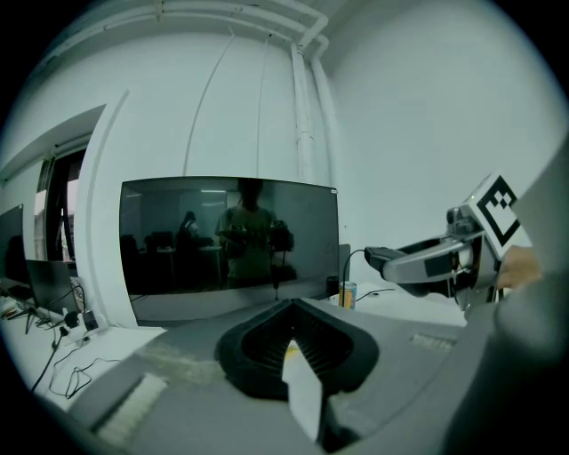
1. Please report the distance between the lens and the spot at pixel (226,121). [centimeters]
around 47.9 centimeters
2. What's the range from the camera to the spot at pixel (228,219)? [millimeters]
around 290 millimeters
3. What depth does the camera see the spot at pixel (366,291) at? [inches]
around 23.6 inches
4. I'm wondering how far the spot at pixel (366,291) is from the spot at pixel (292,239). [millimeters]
around 547 millimeters
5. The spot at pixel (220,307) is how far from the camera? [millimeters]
around 279 millimeters
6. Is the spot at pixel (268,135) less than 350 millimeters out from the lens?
nope
